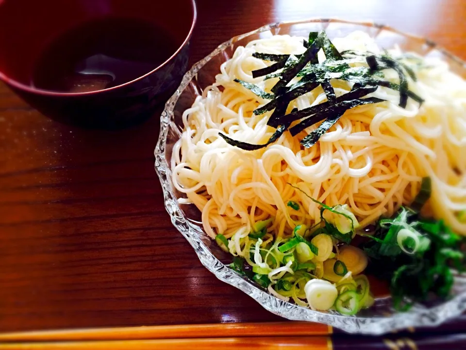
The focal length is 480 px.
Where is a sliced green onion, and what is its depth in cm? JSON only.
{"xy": [353, 259], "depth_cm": 25.6}
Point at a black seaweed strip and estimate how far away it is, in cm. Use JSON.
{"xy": [323, 106], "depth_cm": 26.1}
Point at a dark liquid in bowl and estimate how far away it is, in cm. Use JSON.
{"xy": [102, 56], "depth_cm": 31.8}
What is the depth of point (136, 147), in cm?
32.0
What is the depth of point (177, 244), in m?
0.290
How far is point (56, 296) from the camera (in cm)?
28.9
